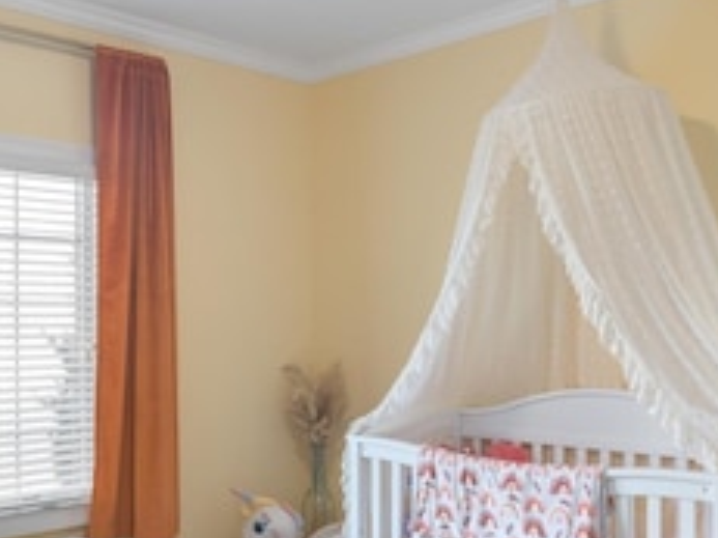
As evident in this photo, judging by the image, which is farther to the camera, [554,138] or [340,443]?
[340,443]

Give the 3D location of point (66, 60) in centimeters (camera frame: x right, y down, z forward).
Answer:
(-125, -88, 376)

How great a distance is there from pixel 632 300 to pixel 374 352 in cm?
172

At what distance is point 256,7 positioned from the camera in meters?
3.91

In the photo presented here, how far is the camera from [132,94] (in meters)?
3.87

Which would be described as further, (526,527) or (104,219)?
(104,219)

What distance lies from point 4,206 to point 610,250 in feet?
7.39

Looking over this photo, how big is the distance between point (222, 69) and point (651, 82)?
1.89 meters

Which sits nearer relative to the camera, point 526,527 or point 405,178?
point 526,527

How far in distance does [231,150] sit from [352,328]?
1078 millimetres

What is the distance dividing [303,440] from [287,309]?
680 mm

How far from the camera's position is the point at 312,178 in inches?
191

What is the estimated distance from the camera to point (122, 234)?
148 inches

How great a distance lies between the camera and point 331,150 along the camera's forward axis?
4.80m

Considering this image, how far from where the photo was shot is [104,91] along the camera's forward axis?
377 cm

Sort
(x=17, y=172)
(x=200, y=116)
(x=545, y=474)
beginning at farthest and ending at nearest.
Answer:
(x=200, y=116)
(x=17, y=172)
(x=545, y=474)

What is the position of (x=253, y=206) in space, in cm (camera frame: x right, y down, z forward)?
(-55, -30, 452)

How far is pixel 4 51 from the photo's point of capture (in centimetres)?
353

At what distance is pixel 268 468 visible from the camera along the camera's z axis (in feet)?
14.8

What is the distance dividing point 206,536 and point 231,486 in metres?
0.27

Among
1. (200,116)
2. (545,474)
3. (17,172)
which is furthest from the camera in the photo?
(200,116)

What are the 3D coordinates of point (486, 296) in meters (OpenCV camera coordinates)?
(0.47, 0.12, 3.71)

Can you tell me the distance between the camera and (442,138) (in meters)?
4.36
